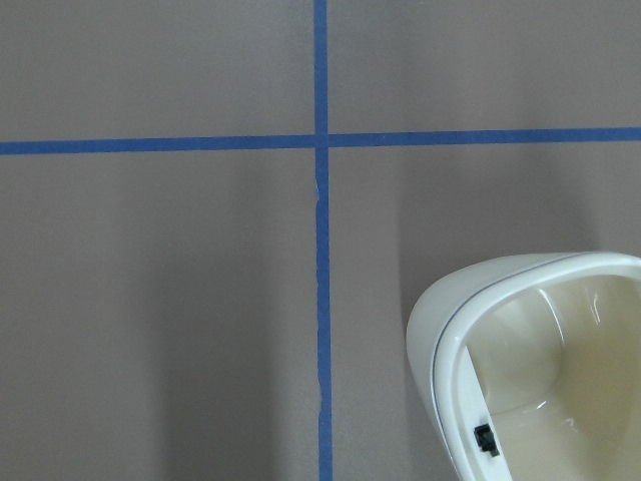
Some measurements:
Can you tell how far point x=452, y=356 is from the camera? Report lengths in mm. 213 mm
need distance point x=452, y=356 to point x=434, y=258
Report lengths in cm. 14.4 cm
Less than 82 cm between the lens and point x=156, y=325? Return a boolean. True
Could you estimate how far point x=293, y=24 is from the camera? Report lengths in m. 0.355 m
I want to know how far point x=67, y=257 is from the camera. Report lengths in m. 0.357 m
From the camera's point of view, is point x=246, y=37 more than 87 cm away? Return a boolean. False
